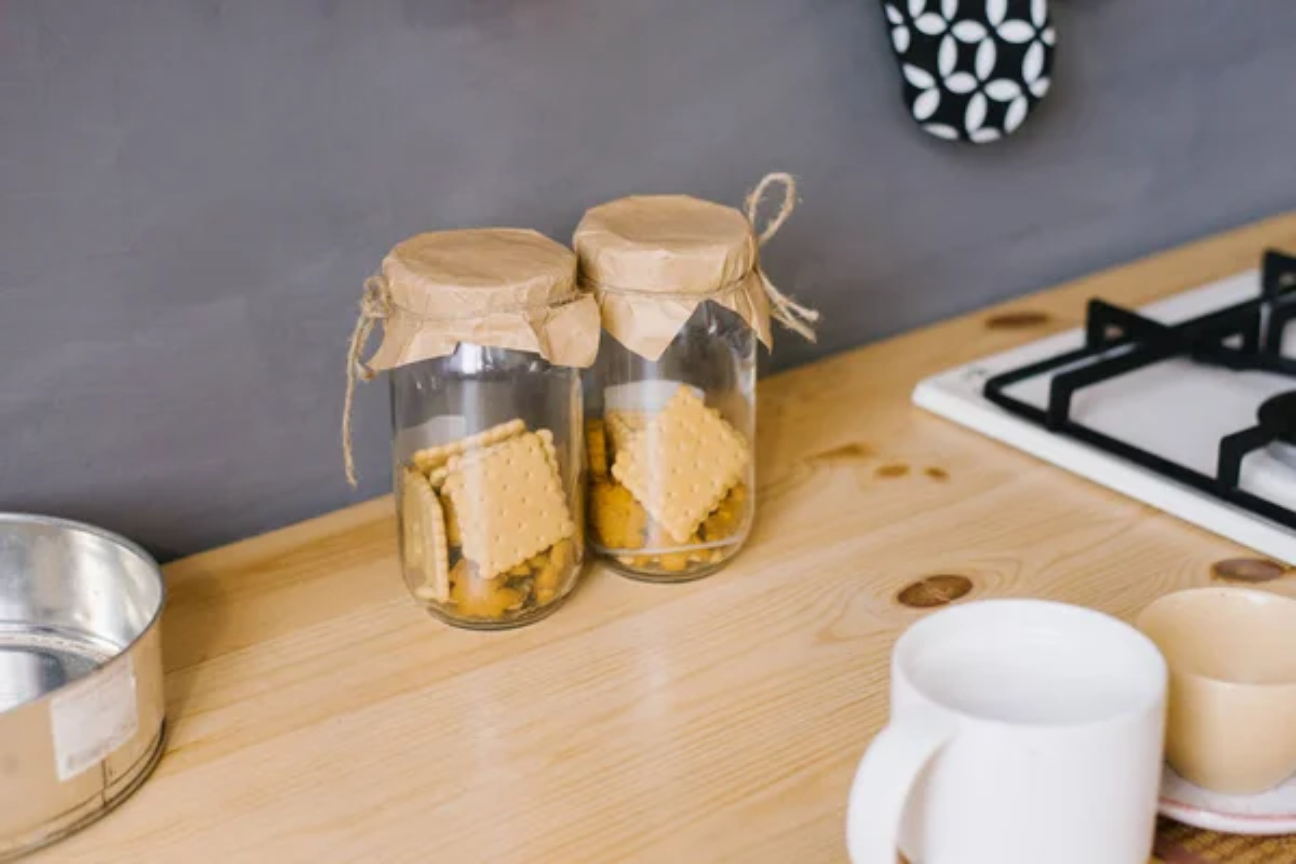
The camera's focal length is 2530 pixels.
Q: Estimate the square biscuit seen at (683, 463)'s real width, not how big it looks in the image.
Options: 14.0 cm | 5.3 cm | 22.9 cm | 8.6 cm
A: 5.3 cm
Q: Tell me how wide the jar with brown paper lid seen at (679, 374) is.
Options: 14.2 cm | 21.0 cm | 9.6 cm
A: 9.6 cm
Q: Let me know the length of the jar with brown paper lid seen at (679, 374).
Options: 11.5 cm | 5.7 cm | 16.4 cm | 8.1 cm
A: 16.4 cm
